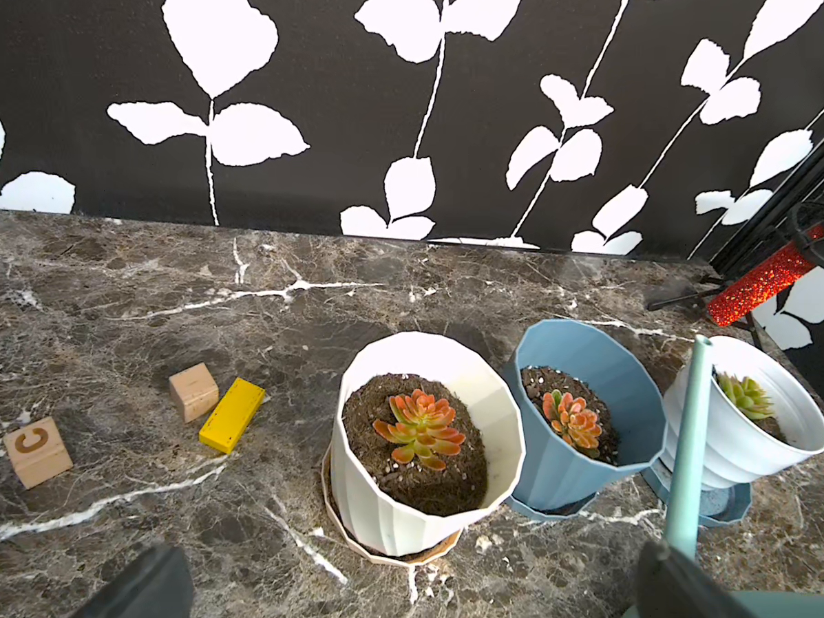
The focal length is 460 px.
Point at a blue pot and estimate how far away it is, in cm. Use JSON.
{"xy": [564, 477], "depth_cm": 36.3}
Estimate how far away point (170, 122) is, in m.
0.49
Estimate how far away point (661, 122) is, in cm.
64.1
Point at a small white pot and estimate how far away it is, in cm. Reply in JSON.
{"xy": [394, 528], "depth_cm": 29.9}
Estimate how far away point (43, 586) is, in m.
0.30
